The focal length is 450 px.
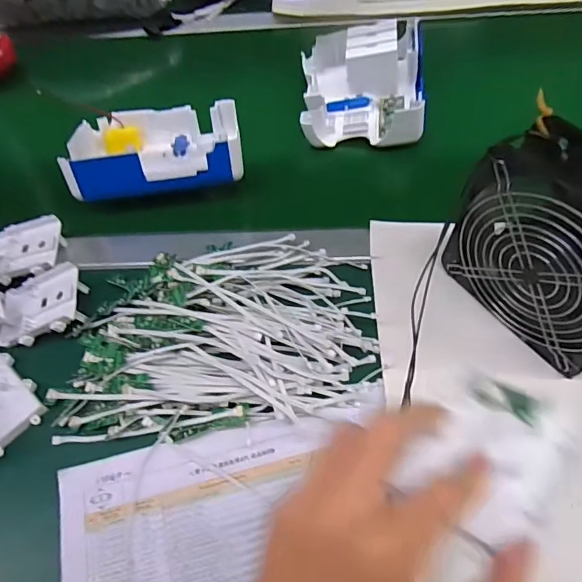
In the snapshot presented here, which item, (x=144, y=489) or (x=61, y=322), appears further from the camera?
(x=61, y=322)

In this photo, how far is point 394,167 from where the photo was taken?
568mm

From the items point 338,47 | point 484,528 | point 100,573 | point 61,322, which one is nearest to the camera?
point 484,528

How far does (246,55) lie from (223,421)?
0.645m

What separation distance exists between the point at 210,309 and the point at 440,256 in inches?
8.84

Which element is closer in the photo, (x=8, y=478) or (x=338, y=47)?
(x=8, y=478)

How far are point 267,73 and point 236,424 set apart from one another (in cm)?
64.3

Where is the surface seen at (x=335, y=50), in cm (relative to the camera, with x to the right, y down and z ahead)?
(5.6, -30.6, 60.7)

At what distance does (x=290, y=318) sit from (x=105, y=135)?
1.100ft

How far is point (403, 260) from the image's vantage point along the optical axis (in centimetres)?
44.8

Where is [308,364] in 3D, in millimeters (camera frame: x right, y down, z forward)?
(13, 62, 369)

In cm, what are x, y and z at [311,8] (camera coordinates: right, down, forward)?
(2.8, -42.4, 71.6)

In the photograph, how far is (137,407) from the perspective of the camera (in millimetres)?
361

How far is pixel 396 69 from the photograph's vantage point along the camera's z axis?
0.570 m

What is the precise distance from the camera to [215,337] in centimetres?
37.8

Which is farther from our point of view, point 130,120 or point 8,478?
point 130,120

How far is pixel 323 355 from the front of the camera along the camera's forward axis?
15.06 inches

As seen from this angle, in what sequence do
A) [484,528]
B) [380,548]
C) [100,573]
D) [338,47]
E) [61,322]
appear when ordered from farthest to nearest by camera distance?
[338,47] → [61,322] → [100,573] → [484,528] → [380,548]

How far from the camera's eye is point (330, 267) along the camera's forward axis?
1.468 feet

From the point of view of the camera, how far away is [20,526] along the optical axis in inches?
12.75

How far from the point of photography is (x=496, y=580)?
184mm

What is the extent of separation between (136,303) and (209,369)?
103mm

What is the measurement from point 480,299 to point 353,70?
0.323 m
